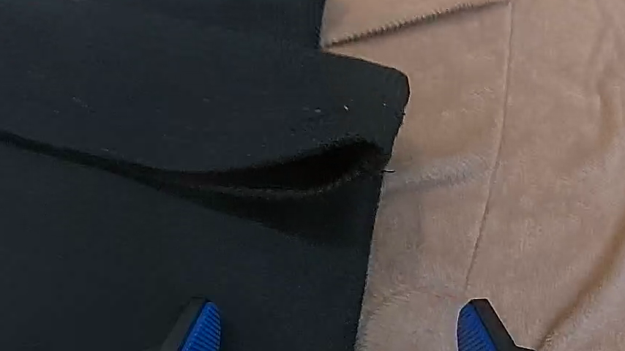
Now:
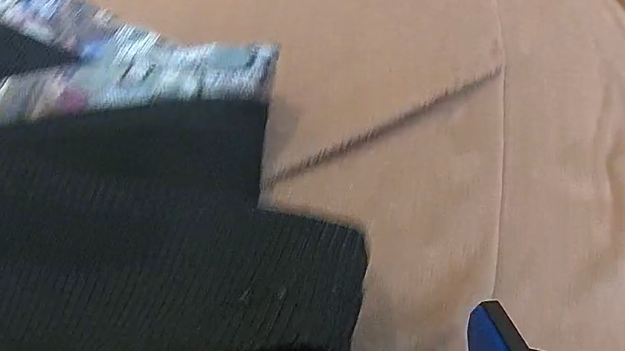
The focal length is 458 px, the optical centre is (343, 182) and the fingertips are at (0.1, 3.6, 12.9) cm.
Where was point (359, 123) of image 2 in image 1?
[395, 17]
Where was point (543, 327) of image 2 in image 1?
[540, 185]
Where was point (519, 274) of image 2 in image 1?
[518, 142]
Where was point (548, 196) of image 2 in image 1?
[544, 94]
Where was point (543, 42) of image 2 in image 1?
out of view
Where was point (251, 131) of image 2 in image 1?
[311, 11]
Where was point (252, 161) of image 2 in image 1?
[312, 30]
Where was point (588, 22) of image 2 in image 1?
out of view
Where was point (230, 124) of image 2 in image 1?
out of view
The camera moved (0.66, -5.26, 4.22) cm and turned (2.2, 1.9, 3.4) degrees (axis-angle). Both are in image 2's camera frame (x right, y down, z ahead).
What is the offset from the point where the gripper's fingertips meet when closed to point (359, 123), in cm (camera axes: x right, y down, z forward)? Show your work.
Same point in image 1: (395, 17)
Lens distortion: too large to triangulate
Depth by eye ≈ 18.5 cm
Right of the camera = (x - centre x) * depth / focal length = (359 - 343) * 18.5 / 458 = 0.6 cm
Down from the camera = (y - centre y) * depth / focal length = (123 - 182) * 18.5 / 458 = -2.4 cm
From the fingertips = (right, down, depth) - fingertips = (0.6, -2.4, 18.5) - (0.1, 3.6, 12.9) = (0.5, -6.0, 5.6) cm
Between the fingers? no
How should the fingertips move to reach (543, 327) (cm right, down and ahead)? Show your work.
Same point in image 1: (540, 185)
Lens distortion: too large to triangulate
Depth by eye ≈ 15.9 cm
Right of the camera ≈ 7.8 cm
Down from the camera ≈ 5.6 cm
From the fingertips = (right, down, depth) - fingertips = (7.8, 5.6, 15.9) - (0.1, 3.6, 12.9) = (7.7, 2.0, 3.0) cm
Between the fingers? no
